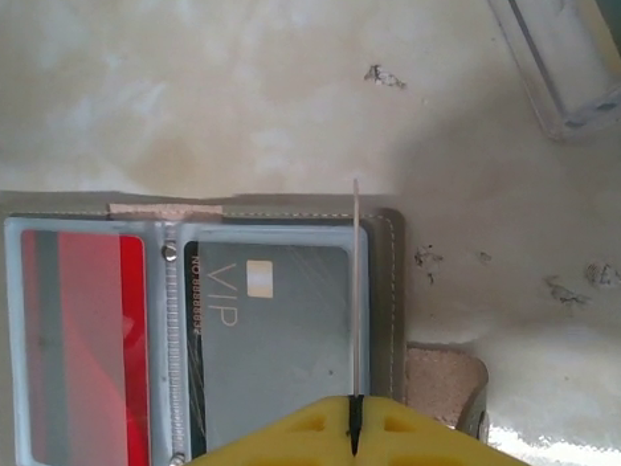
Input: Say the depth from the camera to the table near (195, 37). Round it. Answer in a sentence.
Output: The distance between the lens and the table near (195, 37) is 17 centimetres.
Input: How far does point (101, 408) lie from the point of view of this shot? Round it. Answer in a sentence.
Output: Looking through the camera, point (101, 408) is about 18 centimetres away.
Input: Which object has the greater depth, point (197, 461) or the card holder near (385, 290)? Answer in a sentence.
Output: Of point (197, 461) and the card holder near (385, 290), the one sitting further away is the card holder near (385, 290).
